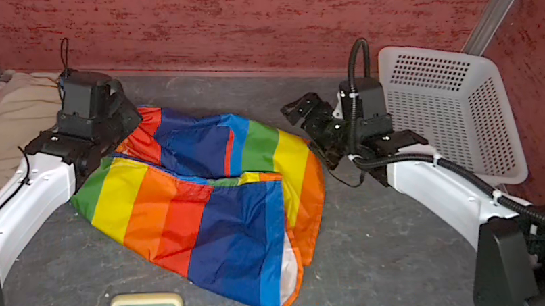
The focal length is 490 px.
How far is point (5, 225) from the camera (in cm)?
50.1
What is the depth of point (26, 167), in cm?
58.4
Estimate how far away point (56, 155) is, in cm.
61.2
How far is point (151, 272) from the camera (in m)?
0.92
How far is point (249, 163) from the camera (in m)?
1.03
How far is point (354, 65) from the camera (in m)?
0.73
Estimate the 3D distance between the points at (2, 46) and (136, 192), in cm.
57.4
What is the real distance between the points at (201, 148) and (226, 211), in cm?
13.5
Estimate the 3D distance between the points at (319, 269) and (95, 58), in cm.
73.0
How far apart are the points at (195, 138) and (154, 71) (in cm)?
38.9
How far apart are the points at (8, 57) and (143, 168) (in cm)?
57.6
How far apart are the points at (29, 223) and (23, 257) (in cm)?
44.9
